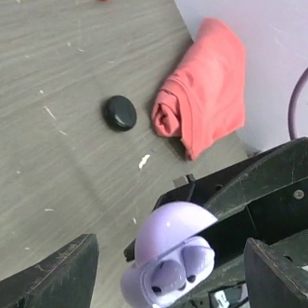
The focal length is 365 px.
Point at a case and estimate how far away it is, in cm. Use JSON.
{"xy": [157, 245], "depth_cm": 14.8}
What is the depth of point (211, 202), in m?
0.193
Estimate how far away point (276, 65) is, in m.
0.676
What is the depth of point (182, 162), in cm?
58.8
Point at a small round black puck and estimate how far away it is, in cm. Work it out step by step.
Position in the image: (122, 112)
Edge pixels: (111, 96), (128, 130)
Size in pixels = √((128 − 111)² + (130 − 96)²) = 38 px
Physical size ≈ 4.9 cm
Distance = focal length × physical size ÷ size in pixels = 365 × 4.9 ÷ 38 = 47.1 cm
